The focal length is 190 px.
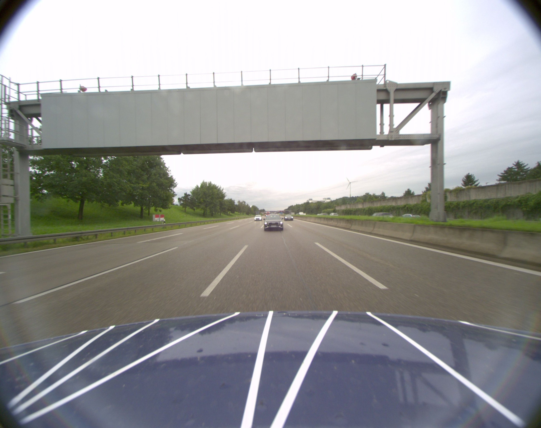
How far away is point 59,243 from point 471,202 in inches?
2108

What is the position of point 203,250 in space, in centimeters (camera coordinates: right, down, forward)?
(-330, 164, 925)

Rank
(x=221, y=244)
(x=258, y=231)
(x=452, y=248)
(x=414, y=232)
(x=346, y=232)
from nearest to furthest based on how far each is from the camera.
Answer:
(x=452, y=248) → (x=414, y=232) → (x=221, y=244) → (x=346, y=232) → (x=258, y=231)

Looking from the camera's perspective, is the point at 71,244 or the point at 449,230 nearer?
the point at 449,230

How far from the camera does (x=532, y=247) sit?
16.1 feet

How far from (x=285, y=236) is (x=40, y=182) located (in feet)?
89.1

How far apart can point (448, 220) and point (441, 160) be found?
10.1 ft

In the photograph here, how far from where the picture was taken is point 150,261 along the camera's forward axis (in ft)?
24.0

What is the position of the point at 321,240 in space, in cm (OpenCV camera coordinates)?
(301, 143, 1137)

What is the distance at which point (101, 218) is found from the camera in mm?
27761

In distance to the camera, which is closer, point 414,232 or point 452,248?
point 452,248

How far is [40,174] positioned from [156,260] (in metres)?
26.7

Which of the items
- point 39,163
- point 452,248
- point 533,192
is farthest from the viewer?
point 533,192

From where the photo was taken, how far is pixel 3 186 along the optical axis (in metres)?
10.3

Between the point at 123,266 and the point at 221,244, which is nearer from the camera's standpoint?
the point at 123,266

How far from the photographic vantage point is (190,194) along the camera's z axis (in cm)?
6223

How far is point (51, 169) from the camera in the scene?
70.2 ft

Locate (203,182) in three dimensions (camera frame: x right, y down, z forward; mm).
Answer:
(-24294, -11779, 67830)

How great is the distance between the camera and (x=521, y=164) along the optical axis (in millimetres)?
41752

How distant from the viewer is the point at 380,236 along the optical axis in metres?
11.4

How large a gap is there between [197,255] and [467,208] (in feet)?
155

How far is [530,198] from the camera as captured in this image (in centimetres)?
2581

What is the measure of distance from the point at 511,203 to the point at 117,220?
59.0m
